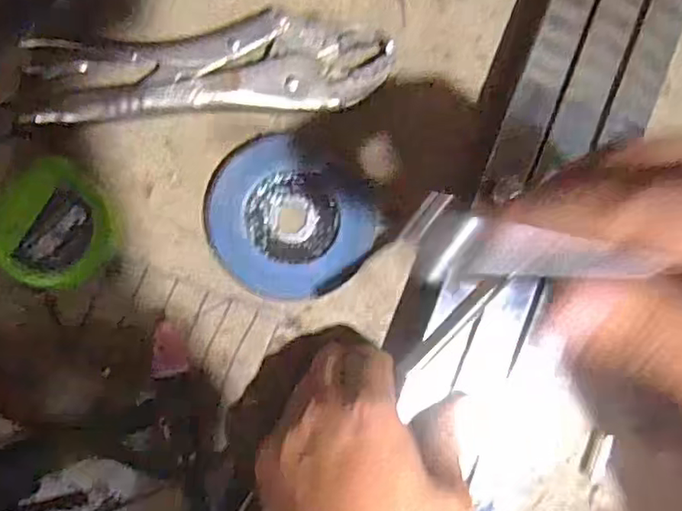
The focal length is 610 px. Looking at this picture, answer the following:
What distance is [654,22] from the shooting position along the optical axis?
355mm

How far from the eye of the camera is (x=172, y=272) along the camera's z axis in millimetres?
359

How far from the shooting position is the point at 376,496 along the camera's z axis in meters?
0.274

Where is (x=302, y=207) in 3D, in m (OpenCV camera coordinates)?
(-0.023, -0.029, 0.363)

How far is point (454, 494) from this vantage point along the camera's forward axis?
29.1 centimetres

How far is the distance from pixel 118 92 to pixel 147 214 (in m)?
0.072

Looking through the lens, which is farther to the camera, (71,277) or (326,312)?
(326,312)

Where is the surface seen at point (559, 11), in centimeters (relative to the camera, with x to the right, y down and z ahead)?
(12.6, -14.1, 34.8)

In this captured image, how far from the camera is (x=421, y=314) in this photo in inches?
14.49

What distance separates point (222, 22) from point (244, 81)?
0.150 feet

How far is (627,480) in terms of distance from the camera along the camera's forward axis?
38.2 centimetres

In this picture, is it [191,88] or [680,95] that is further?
[680,95]

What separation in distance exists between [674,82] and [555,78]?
3.83 inches

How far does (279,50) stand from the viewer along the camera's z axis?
35.3 cm

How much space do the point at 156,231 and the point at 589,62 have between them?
0.272m

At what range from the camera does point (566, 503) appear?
0.378 metres

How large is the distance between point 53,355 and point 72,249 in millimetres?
73

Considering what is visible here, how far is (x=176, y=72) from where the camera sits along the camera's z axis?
1.139 feet

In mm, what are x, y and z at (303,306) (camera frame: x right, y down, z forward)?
(-23, 31, 365)

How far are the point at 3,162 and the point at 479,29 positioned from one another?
29.4 cm
